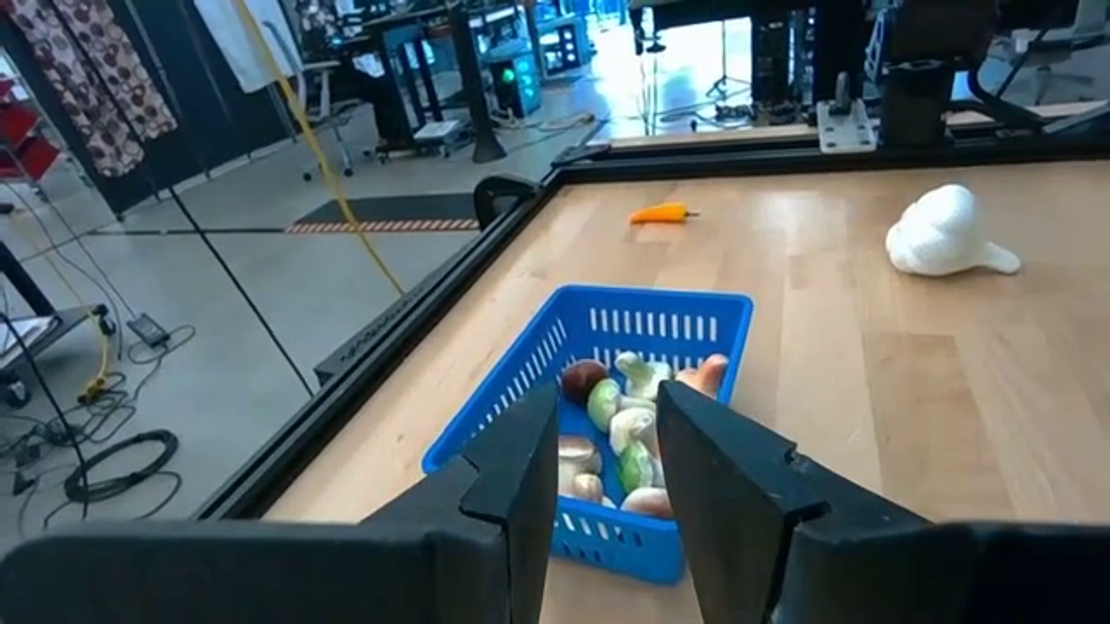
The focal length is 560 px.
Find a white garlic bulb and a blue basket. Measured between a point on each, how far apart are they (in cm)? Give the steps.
White garlic bulb: pixel (939, 245), depth ≈ 35.6 cm
Blue basket: pixel (595, 321), depth ≈ 33.5 cm
Offset across the image ≈ 22.6 cm
Depth offset = 35.6 - 33.5 = 2.1 cm
Straight-line distance = sqrt(offset across the image^2 + depth offset^2) = sqrt(22.6^2 + 2.1^2) = 22.7 cm
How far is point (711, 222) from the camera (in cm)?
51.2
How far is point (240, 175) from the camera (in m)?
4.88
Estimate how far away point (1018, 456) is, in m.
0.25
